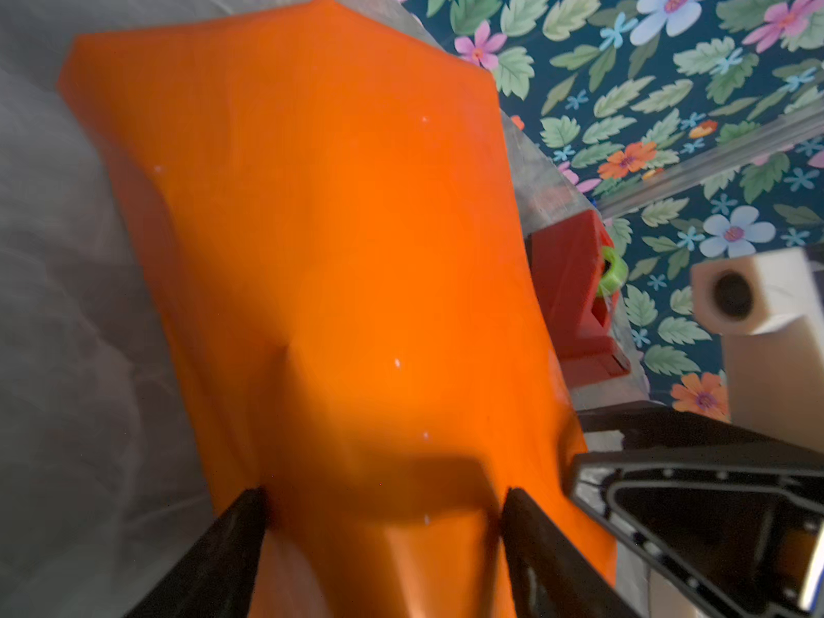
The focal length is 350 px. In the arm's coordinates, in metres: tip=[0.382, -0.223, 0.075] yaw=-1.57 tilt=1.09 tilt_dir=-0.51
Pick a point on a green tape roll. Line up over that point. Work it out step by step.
Green tape roll: at (615, 277)
Where the gripper would land: (385, 513)
Error right in the image ≈ 0.259 m
Error up in the image ≈ 0.159 m
Image right, in the arm's axes = (cos(yaw), sin(yaw)) = (cos(-1.57), sin(-1.57)) = (0.001, -1.000)
Image up, in the arm's axes = (-sin(yaw), cos(yaw)) = (1.000, 0.001)
Move = error right × image right + error up × image up = 0.259 × (0.001, -1.000) + 0.159 × (1.000, 0.001) = (0.159, -0.259) m
New position = tip + move = (0.382, -0.223) + (0.159, -0.259) = (0.541, -0.482) m
Length of the move = √(0.159² + (-0.259)²) = 0.304 m
Lined up to begin with (within 0.02 m)? 0.304 ≥ 0.02, so no
